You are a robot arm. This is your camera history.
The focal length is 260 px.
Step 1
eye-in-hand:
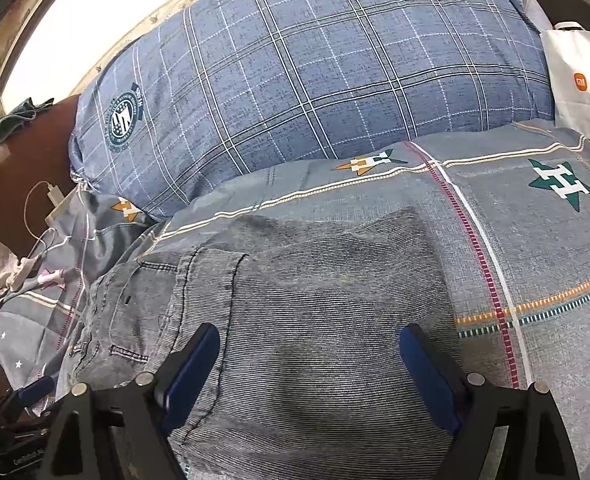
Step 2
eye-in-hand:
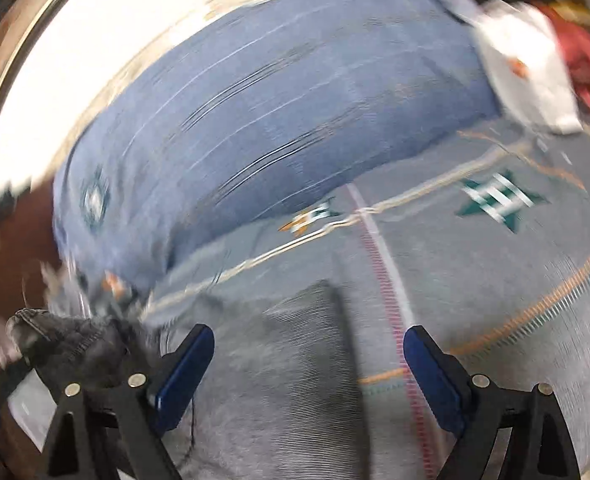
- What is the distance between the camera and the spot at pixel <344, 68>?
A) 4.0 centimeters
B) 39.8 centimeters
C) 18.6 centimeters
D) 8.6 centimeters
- B
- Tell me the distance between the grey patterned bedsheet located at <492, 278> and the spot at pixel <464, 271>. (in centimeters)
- 2.7 centimeters.
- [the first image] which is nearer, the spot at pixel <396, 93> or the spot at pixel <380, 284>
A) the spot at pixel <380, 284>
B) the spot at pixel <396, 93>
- A
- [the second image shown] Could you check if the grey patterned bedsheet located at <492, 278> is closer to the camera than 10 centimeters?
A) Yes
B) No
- B
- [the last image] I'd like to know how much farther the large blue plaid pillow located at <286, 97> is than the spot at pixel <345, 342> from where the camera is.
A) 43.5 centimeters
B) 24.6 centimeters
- B
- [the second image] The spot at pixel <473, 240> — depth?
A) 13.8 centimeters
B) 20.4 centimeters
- B
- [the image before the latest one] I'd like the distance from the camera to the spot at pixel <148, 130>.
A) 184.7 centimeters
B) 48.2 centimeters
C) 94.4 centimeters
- B
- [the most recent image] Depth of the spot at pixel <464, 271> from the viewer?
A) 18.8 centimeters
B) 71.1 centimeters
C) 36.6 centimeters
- A
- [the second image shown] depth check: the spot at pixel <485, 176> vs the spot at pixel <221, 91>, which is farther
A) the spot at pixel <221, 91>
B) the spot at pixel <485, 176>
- A
